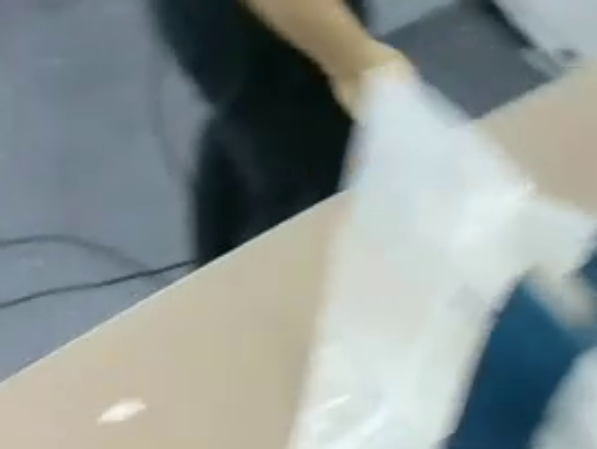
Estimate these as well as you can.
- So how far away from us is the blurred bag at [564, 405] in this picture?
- 0.29 m
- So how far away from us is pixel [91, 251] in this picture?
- 1.66 m
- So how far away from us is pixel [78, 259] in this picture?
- 1.65 m
